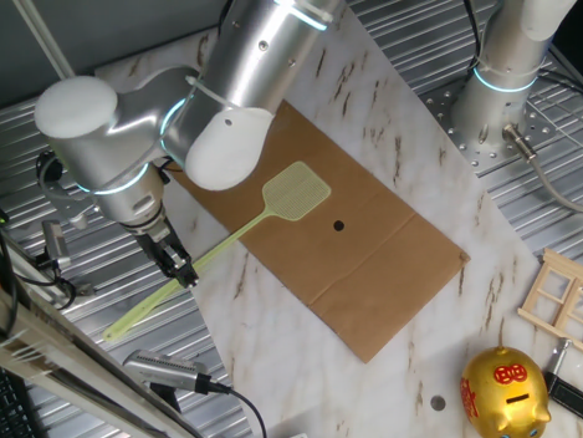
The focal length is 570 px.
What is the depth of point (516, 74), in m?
1.037
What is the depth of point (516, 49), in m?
0.986
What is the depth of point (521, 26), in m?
0.940
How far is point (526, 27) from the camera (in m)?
0.938
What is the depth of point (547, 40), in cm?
98.8
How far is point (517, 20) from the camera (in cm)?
93.5
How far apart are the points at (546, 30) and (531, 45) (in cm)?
3.4
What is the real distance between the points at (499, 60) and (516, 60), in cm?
3.1
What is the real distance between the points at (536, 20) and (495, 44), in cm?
9.8
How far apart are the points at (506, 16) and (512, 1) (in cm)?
3.9
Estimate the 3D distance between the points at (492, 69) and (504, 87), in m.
0.046
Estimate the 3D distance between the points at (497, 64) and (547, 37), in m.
0.093
